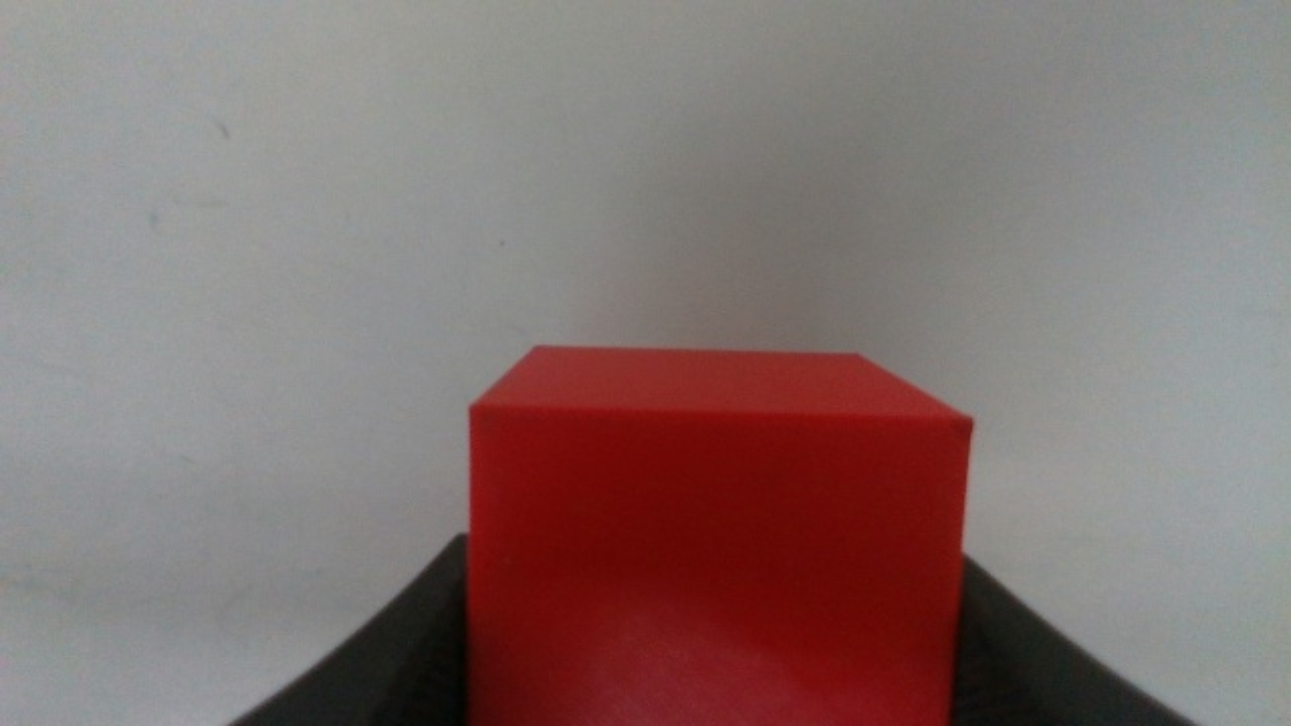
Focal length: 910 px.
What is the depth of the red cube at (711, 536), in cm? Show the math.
Real size ≈ 5.3 cm
Endpoints: (471, 536), (961, 536)
Apparent size = 961 − 471 = 490 px
Depth = focal length × real size / apparent size = 910 × 5.3 / 490 = 9.8 cm
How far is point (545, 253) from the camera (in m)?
0.17
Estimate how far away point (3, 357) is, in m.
0.17
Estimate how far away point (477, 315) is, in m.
0.17
